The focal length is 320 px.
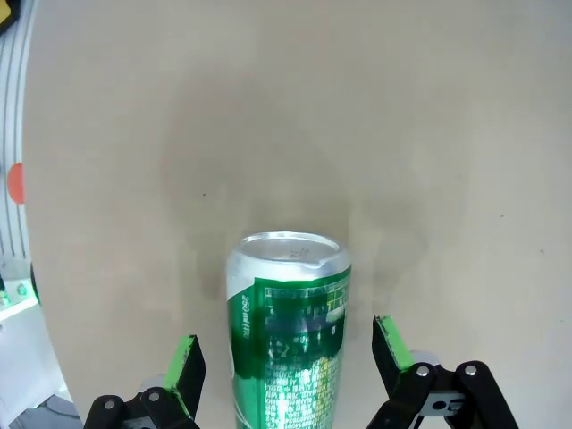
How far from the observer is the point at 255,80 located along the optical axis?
0.147 metres

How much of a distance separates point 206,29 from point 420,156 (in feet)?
0.415

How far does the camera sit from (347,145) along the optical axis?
149mm

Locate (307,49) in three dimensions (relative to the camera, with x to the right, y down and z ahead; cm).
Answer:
(0.9, -8.3, 14.1)

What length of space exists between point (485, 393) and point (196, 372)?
0.394 ft

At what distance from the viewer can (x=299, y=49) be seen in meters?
0.142

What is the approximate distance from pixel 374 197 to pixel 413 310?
0.066 metres

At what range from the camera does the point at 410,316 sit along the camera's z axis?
163 millimetres

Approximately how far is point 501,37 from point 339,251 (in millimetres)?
148

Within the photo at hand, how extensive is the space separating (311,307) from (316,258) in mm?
18

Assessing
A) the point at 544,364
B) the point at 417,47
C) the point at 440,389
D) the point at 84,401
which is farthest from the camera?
the point at 84,401

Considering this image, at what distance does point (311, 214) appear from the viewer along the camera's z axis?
0.516 feet

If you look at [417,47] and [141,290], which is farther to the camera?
[141,290]

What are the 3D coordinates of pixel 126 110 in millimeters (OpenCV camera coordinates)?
(-90, -61, 155)

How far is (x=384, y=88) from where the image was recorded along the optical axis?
0.141 m

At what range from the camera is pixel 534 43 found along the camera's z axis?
0.408 feet

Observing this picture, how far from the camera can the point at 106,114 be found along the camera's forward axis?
0.157 m

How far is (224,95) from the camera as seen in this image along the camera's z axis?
150 millimetres

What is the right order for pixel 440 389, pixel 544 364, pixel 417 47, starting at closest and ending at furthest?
1. pixel 440 389
2. pixel 417 47
3. pixel 544 364

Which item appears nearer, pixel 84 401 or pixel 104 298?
pixel 104 298

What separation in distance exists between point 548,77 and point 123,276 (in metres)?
0.279

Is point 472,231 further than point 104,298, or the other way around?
point 104,298

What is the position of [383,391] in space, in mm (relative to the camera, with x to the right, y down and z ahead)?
(59, 106, 175)
